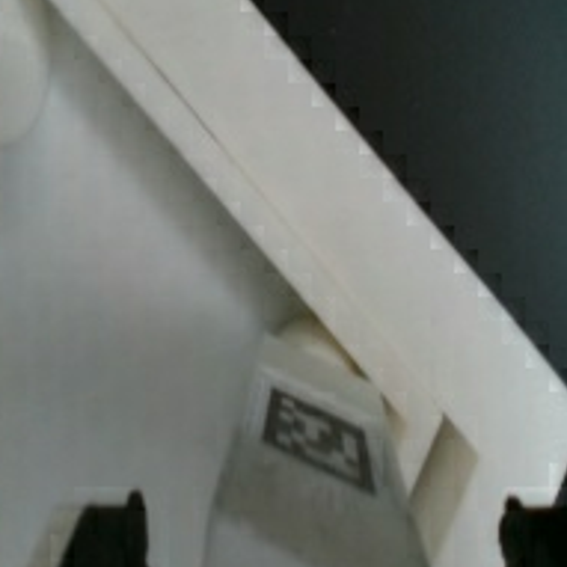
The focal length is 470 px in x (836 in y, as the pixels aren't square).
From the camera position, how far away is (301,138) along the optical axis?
115mm

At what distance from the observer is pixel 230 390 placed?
0.485 ft

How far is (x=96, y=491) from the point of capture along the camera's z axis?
6.03 inches

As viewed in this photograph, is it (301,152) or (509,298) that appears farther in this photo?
(509,298)

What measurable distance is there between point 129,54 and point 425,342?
84 mm

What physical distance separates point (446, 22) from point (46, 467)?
0.15 metres

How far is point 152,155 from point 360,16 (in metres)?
0.07

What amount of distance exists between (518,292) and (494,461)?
0.127ft

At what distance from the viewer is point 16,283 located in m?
0.15

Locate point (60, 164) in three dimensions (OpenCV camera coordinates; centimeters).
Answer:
(-6.9, -2.1, 14.7)

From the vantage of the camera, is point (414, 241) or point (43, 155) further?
point (43, 155)

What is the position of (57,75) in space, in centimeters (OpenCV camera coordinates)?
(-6.9, -3.6, 14.5)

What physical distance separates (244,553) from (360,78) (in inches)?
3.92

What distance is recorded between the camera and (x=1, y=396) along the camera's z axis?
0.503ft

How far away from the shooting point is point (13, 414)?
0.15 m

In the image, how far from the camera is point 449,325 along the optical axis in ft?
0.38

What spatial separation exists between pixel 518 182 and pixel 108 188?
0.408 feet

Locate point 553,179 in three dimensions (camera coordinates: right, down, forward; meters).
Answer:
(0.081, -0.017, 0.139)

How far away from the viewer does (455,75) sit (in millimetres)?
139

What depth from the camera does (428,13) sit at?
139mm

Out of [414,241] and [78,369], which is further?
[78,369]
